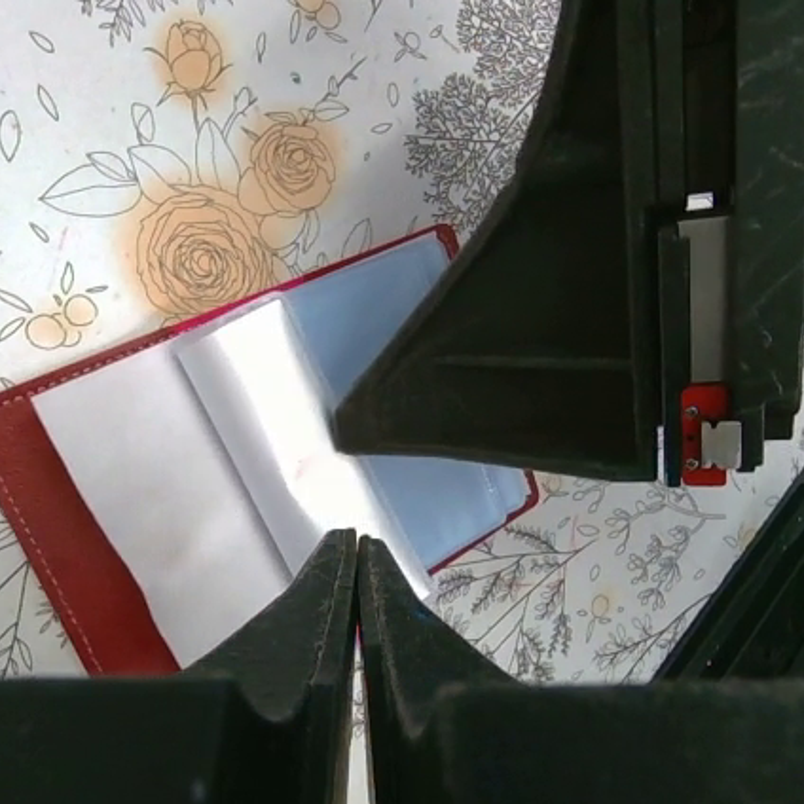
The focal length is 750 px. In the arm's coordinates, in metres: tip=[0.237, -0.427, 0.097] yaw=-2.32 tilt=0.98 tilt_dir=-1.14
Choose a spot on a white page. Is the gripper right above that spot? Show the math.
White page: at (181, 465)
Where the gripper would land: (228, 523)
Offset right in the picture ≈ -0.014 m
Offset up in the picture ≈ 0.017 m
Picture right, in the arm's axes = (cos(yaw), sin(yaw)) = (cos(-2.32), sin(-2.32)) = (-0.681, -0.732)
Picture up, in the arm's axes = (-sin(yaw), cos(yaw)) = (0.732, -0.681)
Move = offset right × picture right + offset up × picture up = -0.014 × (-0.681, -0.732) + 0.017 × (0.732, -0.681) = (0.022, -0.001) m
Target = tip + move = (0.237, -0.427) + (0.022, -0.001) = (0.259, -0.428) m
Length of the move = √(0.022² + (-0.001)²) = 0.022 m
Lined up (within 0.02 m)? 0.022 ≥ 0.02, so no
